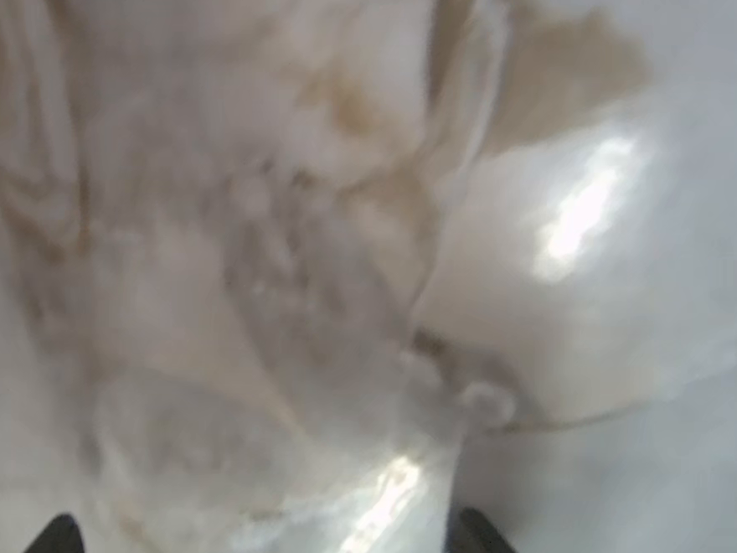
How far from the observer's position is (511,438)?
0.318 ft

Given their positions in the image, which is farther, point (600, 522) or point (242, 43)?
point (600, 522)

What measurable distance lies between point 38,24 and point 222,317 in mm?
51

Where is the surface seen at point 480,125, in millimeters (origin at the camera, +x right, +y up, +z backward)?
(15, 20, -79)

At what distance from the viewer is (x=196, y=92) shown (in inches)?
3.07

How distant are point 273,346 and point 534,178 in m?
0.046

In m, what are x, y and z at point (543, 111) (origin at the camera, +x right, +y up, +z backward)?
(0.023, 0.021, -0.079)

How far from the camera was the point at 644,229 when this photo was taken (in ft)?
0.276

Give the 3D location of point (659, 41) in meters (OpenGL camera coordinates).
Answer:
(0.035, 0.028, -0.076)

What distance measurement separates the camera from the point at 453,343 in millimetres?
91

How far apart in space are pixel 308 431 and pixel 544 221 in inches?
1.93

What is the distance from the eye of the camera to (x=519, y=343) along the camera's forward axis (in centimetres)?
9.1

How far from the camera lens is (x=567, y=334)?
90 millimetres

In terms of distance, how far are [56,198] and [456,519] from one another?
0.083 metres

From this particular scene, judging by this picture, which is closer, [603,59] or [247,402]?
[603,59]

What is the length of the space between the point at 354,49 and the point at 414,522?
0.244 feet

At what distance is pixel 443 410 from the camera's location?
9.5 centimetres

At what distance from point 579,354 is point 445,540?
39 millimetres

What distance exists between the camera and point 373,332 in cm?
9.1

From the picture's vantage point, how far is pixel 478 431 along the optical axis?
0.317ft
